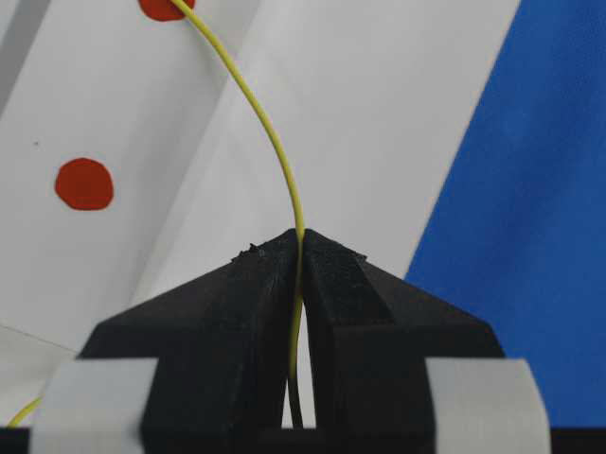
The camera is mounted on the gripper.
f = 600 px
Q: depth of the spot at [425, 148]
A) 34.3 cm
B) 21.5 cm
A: B)
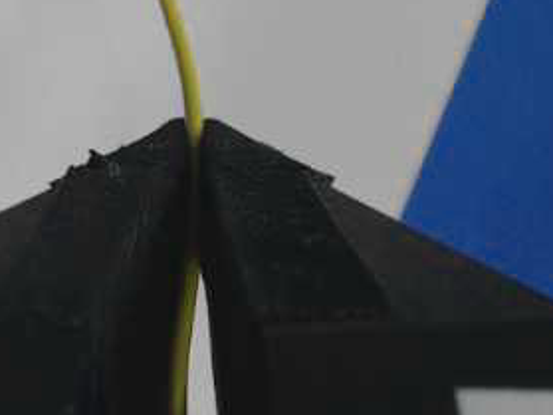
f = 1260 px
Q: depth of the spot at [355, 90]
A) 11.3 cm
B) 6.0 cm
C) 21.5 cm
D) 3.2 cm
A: C)
